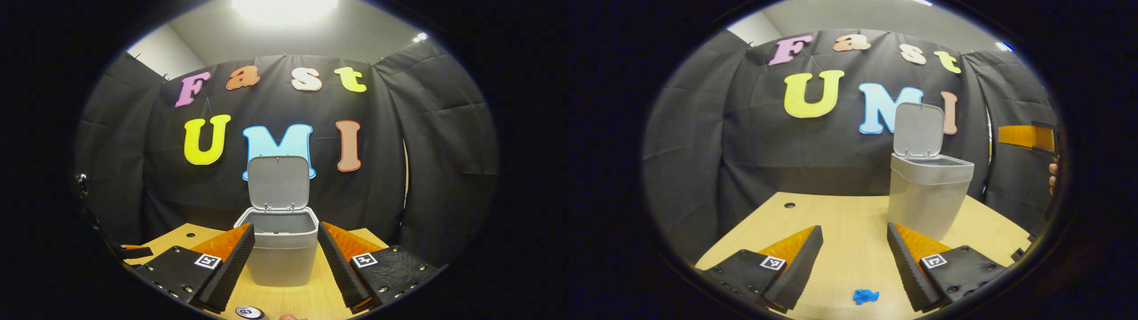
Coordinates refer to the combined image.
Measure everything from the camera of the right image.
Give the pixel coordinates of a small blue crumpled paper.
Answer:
(865,296)

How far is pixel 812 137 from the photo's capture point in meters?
0.736

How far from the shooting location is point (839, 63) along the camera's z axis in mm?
637

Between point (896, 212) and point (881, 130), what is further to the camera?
point (881, 130)

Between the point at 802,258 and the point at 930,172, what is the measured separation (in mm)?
321

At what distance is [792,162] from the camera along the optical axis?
2.510ft

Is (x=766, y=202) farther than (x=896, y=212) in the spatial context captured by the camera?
Yes

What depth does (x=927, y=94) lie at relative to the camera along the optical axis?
687 mm

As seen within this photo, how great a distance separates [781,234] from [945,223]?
0.579 metres

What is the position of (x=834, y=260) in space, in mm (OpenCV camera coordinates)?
(-56, 328, 332)

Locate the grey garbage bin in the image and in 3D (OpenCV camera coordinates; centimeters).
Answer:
(927, 197), at (18.5, 9.5, 31.4)

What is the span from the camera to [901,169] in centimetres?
39.5

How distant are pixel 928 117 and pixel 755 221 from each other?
0.885m

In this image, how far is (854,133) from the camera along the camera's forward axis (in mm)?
743

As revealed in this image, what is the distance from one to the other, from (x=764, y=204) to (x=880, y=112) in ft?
2.801

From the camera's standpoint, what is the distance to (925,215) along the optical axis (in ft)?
1.069

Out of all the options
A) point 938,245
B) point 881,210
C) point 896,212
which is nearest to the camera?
point 938,245

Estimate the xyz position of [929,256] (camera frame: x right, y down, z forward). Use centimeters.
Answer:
(5.0, 6.9, 6.5)

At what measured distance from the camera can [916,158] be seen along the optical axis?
50.5 cm
